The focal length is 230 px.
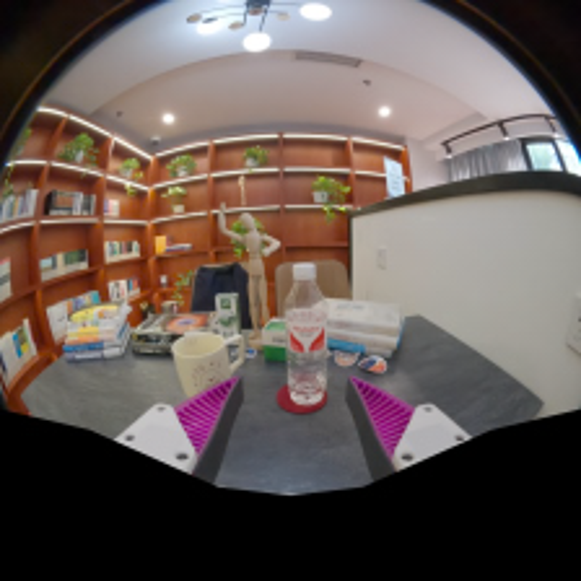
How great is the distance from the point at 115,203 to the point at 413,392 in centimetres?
262.3

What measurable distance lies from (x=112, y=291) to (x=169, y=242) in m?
0.935

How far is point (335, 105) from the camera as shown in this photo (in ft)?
5.485

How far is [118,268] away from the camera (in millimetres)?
1879

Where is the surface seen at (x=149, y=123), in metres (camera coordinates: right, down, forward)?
(-1.475, -1.727, 1.462)

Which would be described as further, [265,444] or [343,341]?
[343,341]

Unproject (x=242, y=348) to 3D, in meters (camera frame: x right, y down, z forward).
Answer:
(-0.086, 0.104, 0.384)

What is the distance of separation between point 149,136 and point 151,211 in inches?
37.74

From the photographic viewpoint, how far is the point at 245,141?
2.122 meters

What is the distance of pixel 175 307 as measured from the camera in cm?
251.5

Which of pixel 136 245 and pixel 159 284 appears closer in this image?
pixel 136 245

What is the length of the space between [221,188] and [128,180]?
1104 mm

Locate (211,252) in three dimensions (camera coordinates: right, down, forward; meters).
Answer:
(-0.873, -0.402, 2.356)

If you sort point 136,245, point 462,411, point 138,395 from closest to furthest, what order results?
1. point 462,411
2. point 138,395
3. point 136,245

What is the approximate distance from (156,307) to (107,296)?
94.5 cm

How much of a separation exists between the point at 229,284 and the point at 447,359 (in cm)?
103.7

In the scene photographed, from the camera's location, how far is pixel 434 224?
1.922 feet

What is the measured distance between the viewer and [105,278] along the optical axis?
58.03 inches

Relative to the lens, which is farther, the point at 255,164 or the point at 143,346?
the point at 255,164

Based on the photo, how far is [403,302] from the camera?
831 millimetres

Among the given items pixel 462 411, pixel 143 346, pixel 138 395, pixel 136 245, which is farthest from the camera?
pixel 136 245

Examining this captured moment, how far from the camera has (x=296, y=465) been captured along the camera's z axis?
0.219 meters

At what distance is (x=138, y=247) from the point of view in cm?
217.0
